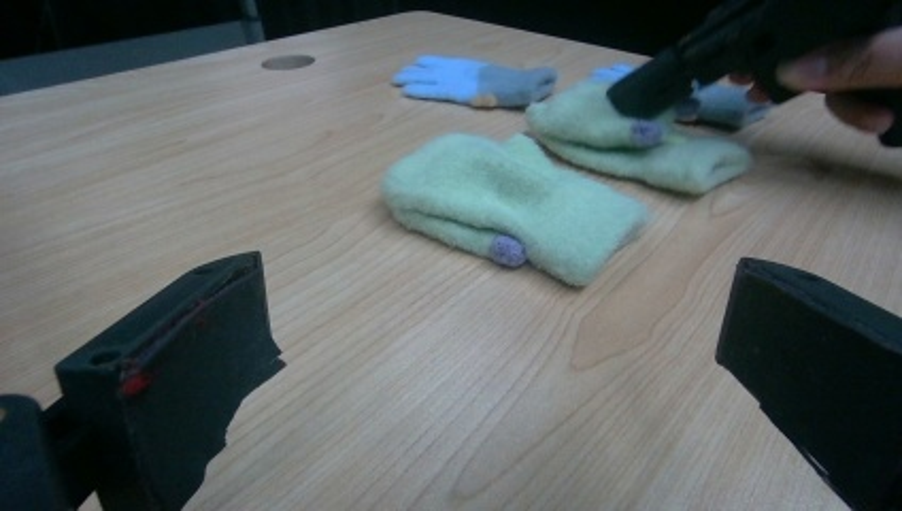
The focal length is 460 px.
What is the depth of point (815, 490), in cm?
12.5
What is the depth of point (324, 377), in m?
0.154
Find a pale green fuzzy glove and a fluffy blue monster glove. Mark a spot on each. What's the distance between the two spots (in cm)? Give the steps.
Pale green fuzzy glove: at (477, 192), depth ≈ 21.1 cm
Fluffy blue monster glove: at (479, 84), depth ≈ 35.3 cm
Offset in the image plane ≈ 10.3 cm
Depth offset = 35.3 − 21.1 = 14.2 cm
Distance = √(offset in the image plane² + depth offset²) = √(10.3² + 14.2²) = 17.5 cm
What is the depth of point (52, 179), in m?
0.261
